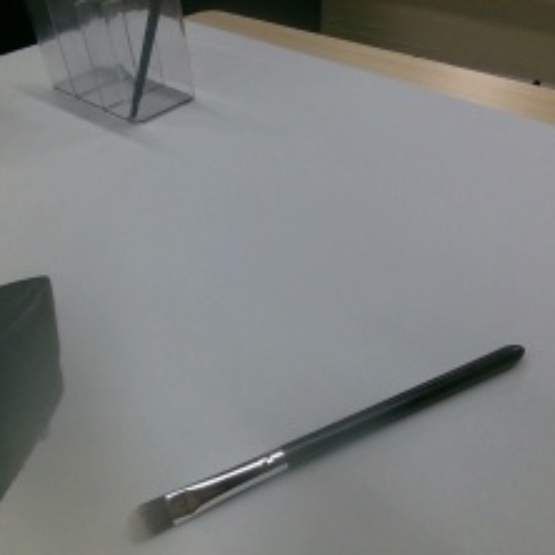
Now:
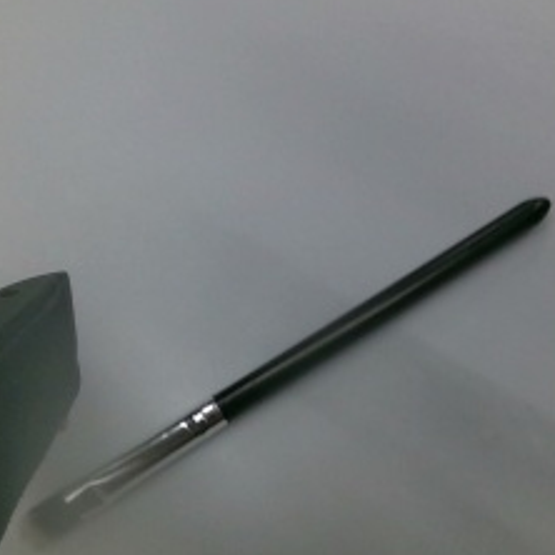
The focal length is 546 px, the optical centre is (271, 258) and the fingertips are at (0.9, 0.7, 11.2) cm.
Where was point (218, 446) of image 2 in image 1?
[280, 484]
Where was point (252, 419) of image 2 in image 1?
[305, 470]
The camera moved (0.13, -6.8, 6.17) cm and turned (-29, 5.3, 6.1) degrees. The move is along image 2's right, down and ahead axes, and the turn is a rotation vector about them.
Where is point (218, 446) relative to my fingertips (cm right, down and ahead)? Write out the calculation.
Match in image 1: (280, 484)
Lens distortion: small
With the camera's turn undone = (280, 484) rotated by (29, -5.3, -6.1) degrees = (238, 197)
Shift in y = 197 - 446 = -249 px
Pixels from centre = 197 - 258 = -61 px
Depth = (focal length * move down - pixels from centre * move ahead) / shift = (546 * (-6.8) - (-61) * 6.17) / (-249) = (-3712.8 - (-376.37)) / (-249) = -3336.43 / (-249) = 13.4 cm
Right of the camera = (x - centre x) * depth / focal length = (218 - 271) * 13.4 / 546 = -1.3 cm
Down from the camera = (y - centre y) * depth / focal length = (446 - 258) * 13.4 / 546 = 4.6 cm
From the fingertips = (right, down, depth) - fingertips = (-1.3, 4.6, 13.4) - (0.9, 0.7, 11.2) = (-2.2, 3.9, 2.2) cm
Between the fingers? no
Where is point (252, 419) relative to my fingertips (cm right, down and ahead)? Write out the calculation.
Match in image 1: (305, 470)
Lens distortion: small
With the camera's turn undone = (305, 470) rotated by (29, -5.3, -6.1) degrees = (260, 182)
Shift in y = 182 - 419 = -237 px
Pixels from centre = 182 - 258 = -76 px
Depth = (focal length * move down - pixels from centre * move ahead) / shift = (546 * (-6.8) - (-76) * 6.17) / (-237) = (-3712.8 - (-468.92)) / (-237) = -3243.88 / (-237) = 13.7 cm
Right of the camera = (x - centre x) * depth / focal length = (252 - 271) * 13.7 / 546 = -0.5 cm
Down from the camera = (y - centre y) * depth / focal length = (419 - 258) * 13.7 / 546 = 4.0 cm
From the fingertips = (right, down, depth) - fingertips = (-0.5, 4.0, 13.7) - (0.9, 0.7, 11.2) = (-1.4, 3.3, 2.5) cm
Between the fingers? no
